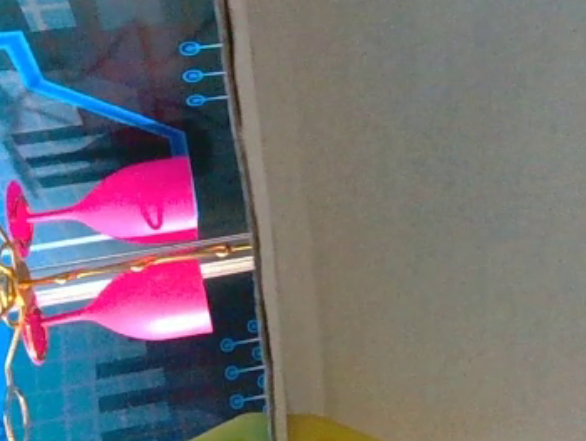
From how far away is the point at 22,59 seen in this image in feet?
1.64

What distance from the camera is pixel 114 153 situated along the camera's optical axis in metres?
0.64

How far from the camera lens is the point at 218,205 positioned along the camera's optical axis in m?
0.79

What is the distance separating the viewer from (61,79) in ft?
1.73

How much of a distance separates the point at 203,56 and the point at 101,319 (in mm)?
262

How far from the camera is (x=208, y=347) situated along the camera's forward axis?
0.86 m

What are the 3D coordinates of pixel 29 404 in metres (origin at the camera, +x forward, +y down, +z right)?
(0.813, 0.230, -0.330)

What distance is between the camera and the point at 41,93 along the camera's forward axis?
1.768 feet

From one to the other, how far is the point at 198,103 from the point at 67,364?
430 mm

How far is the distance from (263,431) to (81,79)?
1.643 ft

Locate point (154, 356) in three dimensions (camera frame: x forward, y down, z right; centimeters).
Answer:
(84.6, 17.5, -17.9)

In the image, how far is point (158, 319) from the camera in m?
0.61

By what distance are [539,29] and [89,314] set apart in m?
0.54

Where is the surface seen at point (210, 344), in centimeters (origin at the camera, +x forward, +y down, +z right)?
(85.7, 16.1, -10.9)

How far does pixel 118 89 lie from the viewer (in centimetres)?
55.4

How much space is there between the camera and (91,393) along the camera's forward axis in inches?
32.41
